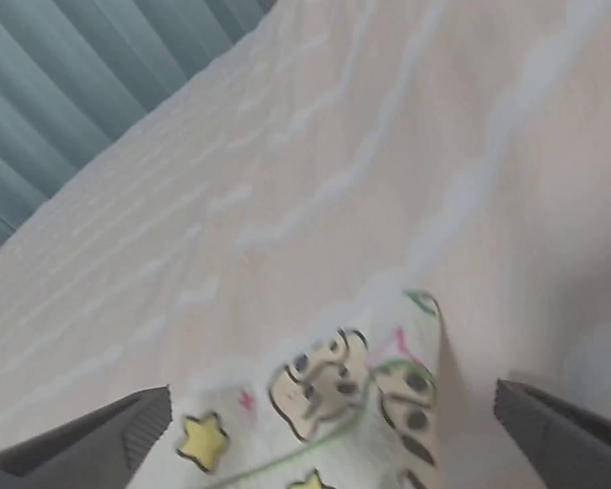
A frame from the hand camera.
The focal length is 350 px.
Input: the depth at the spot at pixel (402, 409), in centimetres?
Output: 10.2 centimetres
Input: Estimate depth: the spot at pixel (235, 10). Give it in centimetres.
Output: 106.4 centimetres
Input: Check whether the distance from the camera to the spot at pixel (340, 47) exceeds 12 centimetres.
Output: yep
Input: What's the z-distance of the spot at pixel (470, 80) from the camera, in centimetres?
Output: 12.4 centimetres
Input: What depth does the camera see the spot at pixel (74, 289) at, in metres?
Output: 0.370 metres
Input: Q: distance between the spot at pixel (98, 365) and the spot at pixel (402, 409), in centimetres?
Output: 25.0 centimetres
